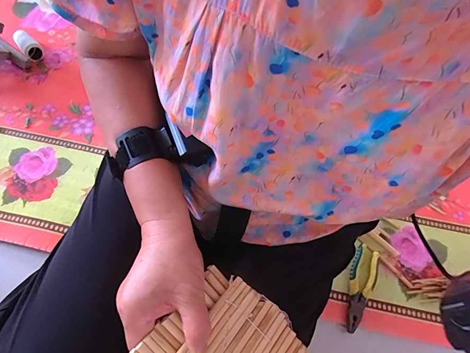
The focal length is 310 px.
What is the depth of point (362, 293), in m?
0.663
